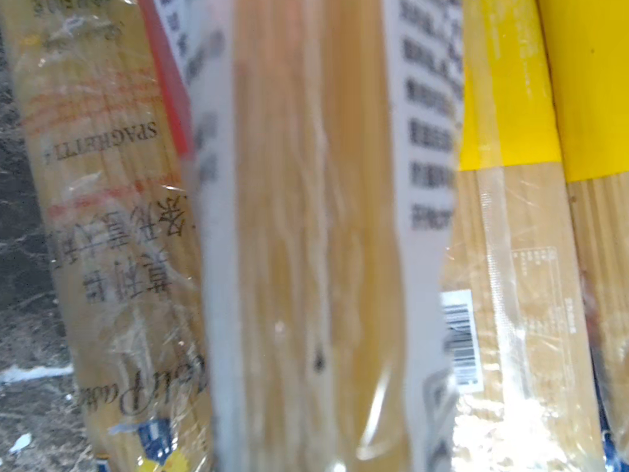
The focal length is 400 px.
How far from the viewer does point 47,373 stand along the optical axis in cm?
18.4

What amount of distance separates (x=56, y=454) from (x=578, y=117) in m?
0.263

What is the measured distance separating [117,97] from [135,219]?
4.5 centimetres

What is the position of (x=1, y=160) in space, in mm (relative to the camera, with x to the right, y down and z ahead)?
(-140, -32, 182)

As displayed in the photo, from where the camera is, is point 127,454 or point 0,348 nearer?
point 127,454

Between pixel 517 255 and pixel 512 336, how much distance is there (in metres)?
0.031

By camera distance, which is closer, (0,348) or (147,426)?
(147,426)

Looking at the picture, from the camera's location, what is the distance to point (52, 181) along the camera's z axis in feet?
0.512

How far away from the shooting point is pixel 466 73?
16.5cm

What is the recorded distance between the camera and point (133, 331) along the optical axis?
152 millimetres

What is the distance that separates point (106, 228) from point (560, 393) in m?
0.190

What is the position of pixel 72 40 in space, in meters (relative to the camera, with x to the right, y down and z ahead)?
(-0.095, -0.072, 0.156)

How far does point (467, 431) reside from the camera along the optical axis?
0.163 meters

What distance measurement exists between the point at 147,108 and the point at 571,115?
17.5 centimetres

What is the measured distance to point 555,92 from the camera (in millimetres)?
166

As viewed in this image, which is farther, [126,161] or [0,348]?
[0,348]

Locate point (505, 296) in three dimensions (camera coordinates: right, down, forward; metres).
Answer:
(0.079, 0.023, 0.163)

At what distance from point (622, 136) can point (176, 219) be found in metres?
0.181

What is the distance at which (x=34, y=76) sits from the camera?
15.7cm

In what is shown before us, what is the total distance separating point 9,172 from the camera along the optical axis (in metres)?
0.182

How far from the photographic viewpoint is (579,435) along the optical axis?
162 millimetres
